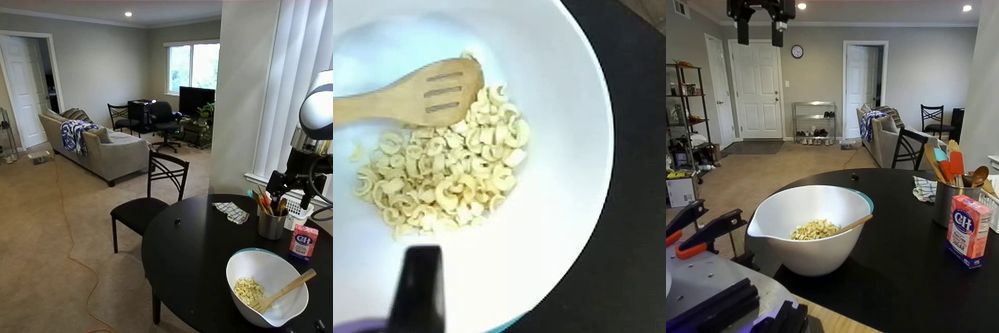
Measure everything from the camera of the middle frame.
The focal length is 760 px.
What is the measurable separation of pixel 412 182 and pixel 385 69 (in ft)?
0.328

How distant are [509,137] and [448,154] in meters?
0.055

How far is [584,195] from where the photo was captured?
21.94 inches

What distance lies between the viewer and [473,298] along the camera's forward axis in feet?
1.965

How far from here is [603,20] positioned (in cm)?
66.8

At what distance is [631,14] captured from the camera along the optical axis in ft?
2.194

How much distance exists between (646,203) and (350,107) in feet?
1.009

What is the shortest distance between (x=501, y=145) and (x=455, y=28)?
0.345ft

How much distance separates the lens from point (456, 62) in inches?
25.25

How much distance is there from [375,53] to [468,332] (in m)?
0.251

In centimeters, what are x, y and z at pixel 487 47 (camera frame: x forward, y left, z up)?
(64.5, 1.0, 10.0)

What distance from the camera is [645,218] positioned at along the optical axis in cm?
73.1

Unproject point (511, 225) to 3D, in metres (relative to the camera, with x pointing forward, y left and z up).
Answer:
(0.638, -0.010, -0.050)

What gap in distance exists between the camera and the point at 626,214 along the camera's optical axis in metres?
0.729

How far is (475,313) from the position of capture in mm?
582

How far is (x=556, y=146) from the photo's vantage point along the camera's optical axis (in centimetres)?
61.0

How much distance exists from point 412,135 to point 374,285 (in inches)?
5.35

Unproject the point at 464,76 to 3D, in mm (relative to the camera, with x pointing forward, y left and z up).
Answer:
(646, 29, 76)
